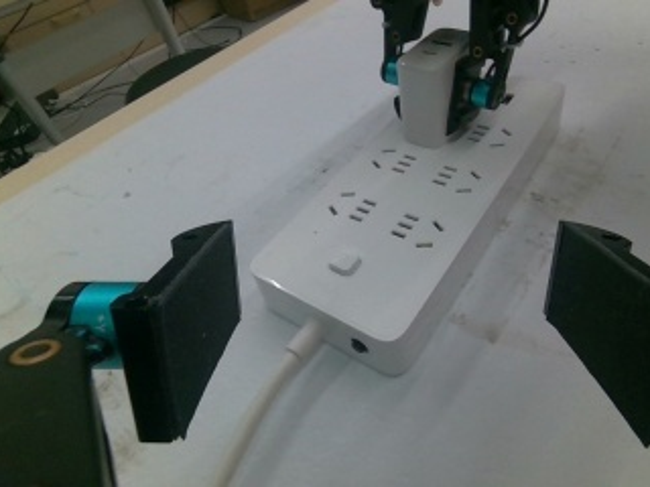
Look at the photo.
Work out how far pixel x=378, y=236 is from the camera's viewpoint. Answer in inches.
8.4 inches, roughly.
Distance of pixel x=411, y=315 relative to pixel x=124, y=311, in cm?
Roughly 12.9 centimeters in a straight line.
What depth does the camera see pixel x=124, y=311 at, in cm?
Maybe 7.1 centimeters.
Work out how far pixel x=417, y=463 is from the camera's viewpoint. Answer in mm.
Roughly 168 millimeters.
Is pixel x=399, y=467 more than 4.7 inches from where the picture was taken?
Yes.
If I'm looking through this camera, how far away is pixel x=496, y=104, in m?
That's 0.229 meters.
